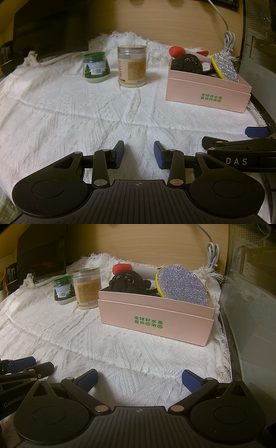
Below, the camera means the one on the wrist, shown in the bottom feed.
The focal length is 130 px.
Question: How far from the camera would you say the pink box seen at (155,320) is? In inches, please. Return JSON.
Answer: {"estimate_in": 7.0}

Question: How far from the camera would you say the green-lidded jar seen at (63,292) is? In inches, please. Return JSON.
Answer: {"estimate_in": 11.9}

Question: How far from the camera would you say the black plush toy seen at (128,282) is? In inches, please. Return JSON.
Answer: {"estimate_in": 7.4}

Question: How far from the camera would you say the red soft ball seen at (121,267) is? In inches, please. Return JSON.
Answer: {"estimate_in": 8.6}

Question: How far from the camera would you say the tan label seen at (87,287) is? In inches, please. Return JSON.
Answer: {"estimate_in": 10.1}

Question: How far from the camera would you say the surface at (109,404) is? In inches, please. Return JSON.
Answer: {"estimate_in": 4.2}

